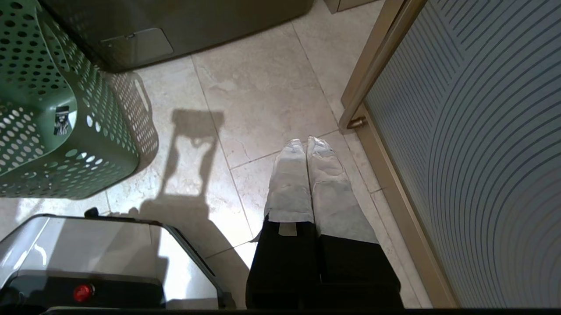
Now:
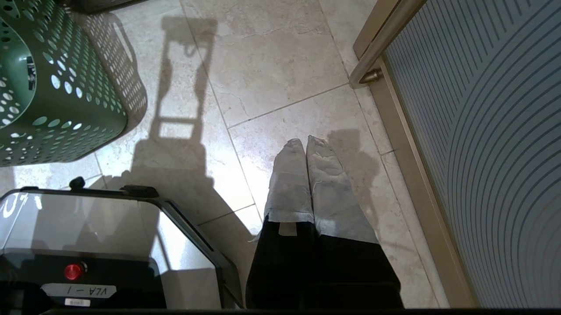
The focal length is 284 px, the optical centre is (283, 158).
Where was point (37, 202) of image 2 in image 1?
[58, 225]
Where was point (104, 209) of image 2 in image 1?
[118, 232]
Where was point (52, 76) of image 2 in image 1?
[88, 116]
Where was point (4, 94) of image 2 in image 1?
[32, 137]
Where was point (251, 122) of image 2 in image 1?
[251, 163]
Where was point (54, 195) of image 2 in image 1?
[74, 219]
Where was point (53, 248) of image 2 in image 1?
[66, 270]
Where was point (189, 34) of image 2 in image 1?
[200, 89]
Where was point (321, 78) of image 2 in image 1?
[314, 125]
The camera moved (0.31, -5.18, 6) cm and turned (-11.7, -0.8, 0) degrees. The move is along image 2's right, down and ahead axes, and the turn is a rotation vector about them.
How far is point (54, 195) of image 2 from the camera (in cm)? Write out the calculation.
Match in image 1: (74, 219)
Lens distortion: small
Without the rotation = (74, 219) rotated by (11.7, 0.8, 0) degrees = (85, 160)
Shift in y = 160 − 195 = -35 px
Pixels from centre = 160 − 158 = 2 px
Depth = (focal length × move down − pixels from centre × move ahead) ÷ shift = (284 × (-5.18) − 2 × 6) ÷ (-35) = (-1471.12 − 12) ÷ (-35) = -1483.12 ÷ (-35) = 42.4 cm
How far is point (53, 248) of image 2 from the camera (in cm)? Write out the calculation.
Match in image 1: (66, 270)
Lens distortion: small
Without the rotation = (66, 270) rotated by (11.7, 0.8, 0) degrees = (84, 206)
Shift in y = 206 − 248 = -42 px
Pixels from centre = 206 − 158 = 48 px
Depth = (focal length × move down − pixels from centre × move ahead) ÷ shift = (284 × (-5.18) − 48 × 6) ÷ (-42) = (-1471.12 − 288) ÷ (-42) = -1759.12 ÷ (-42) = 41.9 cm
